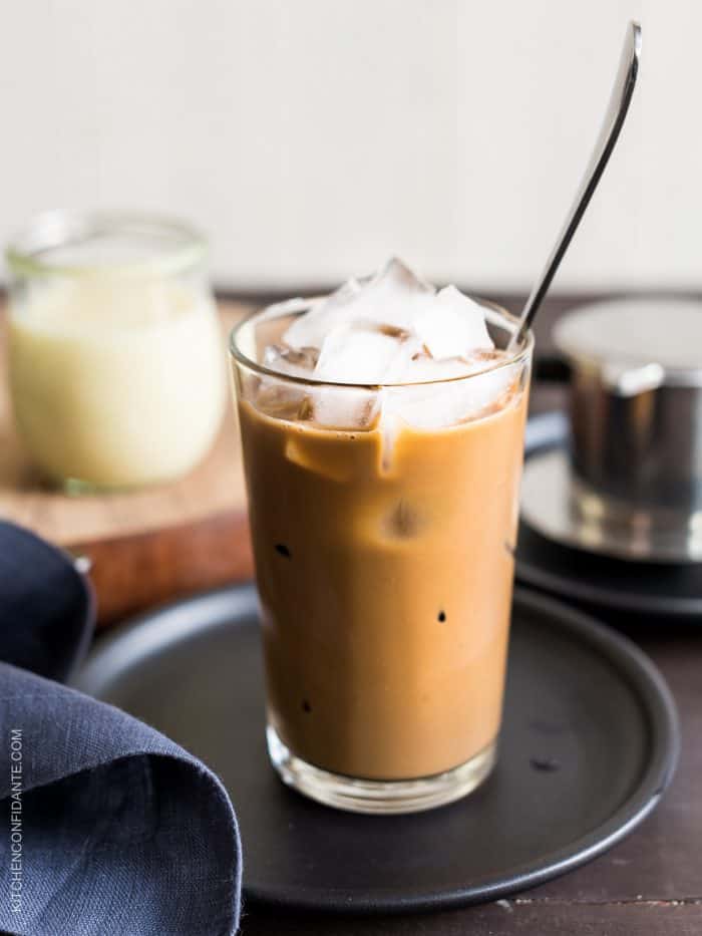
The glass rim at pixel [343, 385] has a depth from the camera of 43.2cm.
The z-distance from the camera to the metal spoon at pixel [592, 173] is 42.4cm.
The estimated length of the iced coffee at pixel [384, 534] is 13.8cm.
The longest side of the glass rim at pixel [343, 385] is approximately 7.9cm.
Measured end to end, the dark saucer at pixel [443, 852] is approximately 16.4cm.
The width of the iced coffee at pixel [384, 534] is 6.7cm.
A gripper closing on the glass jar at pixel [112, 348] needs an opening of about 7.7cm.
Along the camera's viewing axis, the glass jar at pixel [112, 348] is 64.0cm out.
